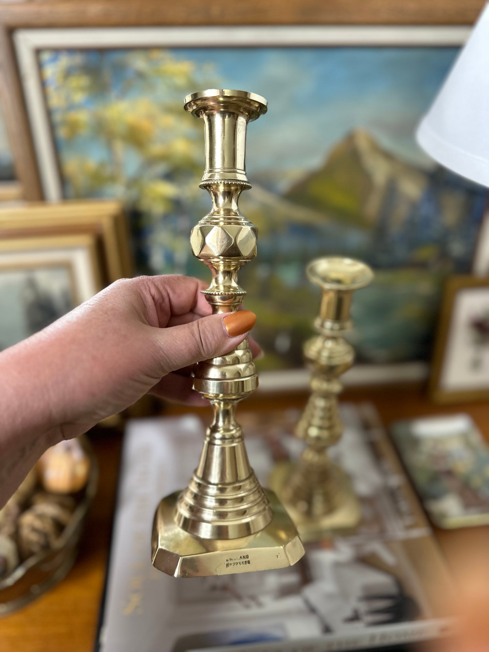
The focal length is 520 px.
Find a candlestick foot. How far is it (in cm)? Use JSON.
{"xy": [222, 552], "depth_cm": 31.3}
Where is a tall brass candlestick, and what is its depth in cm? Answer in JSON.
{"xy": [223, 467], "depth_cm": 32.9}
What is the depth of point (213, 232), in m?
0.300
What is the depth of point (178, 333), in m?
0.315
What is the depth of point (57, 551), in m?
0.437
